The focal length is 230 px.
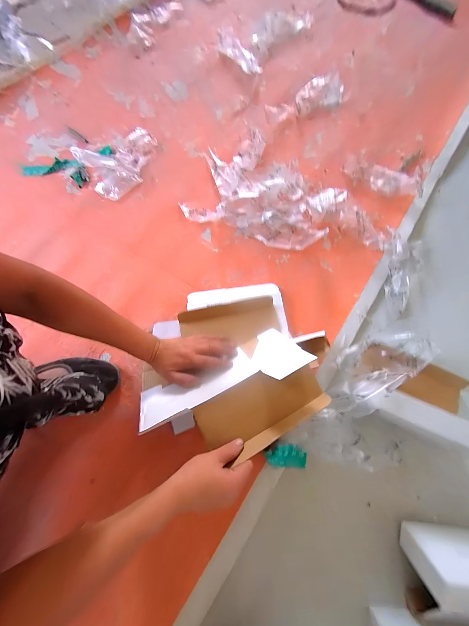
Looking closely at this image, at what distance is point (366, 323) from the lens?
534 millimetres

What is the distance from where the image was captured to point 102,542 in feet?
0.820

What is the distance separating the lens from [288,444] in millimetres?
440

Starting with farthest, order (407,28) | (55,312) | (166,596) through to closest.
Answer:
(407,28) > (166,596) > (55,312)

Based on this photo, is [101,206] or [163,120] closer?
[101,206]

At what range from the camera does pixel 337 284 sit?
1.835 feet

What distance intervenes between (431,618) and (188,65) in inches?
62.54

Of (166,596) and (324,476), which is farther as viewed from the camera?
(324,476)

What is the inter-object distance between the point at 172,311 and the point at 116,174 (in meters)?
0.462

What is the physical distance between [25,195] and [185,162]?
462 mm

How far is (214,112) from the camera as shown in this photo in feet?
2.542

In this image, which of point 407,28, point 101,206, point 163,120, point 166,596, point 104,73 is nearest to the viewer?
point 166,596

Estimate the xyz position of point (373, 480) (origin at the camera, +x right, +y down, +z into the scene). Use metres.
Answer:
(0.285, 0.344, 0.467)

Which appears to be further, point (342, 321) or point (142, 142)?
point (142, 142)

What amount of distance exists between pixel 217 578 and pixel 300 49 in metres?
1.559

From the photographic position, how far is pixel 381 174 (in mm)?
656

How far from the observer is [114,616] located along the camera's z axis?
0.362m

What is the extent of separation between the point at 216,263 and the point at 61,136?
0.664 meters

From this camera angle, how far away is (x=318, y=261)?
0.573 meters

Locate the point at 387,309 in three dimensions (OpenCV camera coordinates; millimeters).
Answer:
(365, -8, 543)

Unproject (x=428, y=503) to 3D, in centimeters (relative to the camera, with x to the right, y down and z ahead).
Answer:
(37.2, 36.6, 43.7)

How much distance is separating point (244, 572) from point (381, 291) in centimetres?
64.1

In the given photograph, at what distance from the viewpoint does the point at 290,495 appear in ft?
1.615
